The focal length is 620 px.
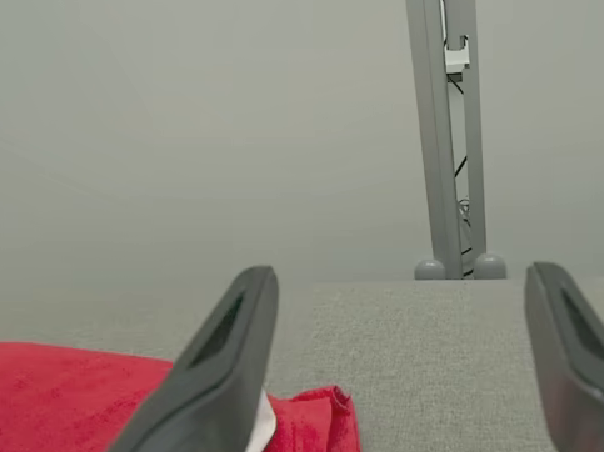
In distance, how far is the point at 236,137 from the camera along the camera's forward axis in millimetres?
743

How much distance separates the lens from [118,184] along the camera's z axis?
0.813m

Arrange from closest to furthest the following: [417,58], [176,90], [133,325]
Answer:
[133,325] → [417,58] → [176,90]

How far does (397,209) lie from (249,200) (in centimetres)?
18.0

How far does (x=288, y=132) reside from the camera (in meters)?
0.723

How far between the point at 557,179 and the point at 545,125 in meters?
0.066

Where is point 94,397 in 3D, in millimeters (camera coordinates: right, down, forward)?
(-86, 72, 283)

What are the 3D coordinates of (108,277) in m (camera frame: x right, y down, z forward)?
(-0.253, 0.068, 0.881)

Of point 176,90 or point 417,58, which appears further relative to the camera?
point 176,90

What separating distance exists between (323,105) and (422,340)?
1.236 ft

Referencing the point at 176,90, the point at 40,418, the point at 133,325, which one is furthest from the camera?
the point at 176,90

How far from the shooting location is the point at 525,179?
2.241 feet

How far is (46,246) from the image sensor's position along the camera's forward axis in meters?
0.888

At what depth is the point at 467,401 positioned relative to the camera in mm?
323

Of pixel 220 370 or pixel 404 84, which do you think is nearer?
pixel 220 370

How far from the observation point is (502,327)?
38.5 centimetres

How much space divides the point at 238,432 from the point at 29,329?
45.3cm

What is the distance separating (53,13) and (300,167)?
329 millimetres

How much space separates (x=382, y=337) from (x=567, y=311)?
310mm

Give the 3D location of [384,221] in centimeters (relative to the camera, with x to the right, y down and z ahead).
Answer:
(10.0, -0.4, 74.2)

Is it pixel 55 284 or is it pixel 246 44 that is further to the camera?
pixel 55 284

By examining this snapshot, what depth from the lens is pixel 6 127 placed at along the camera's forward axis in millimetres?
818

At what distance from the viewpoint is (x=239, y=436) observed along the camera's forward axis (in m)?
0.090
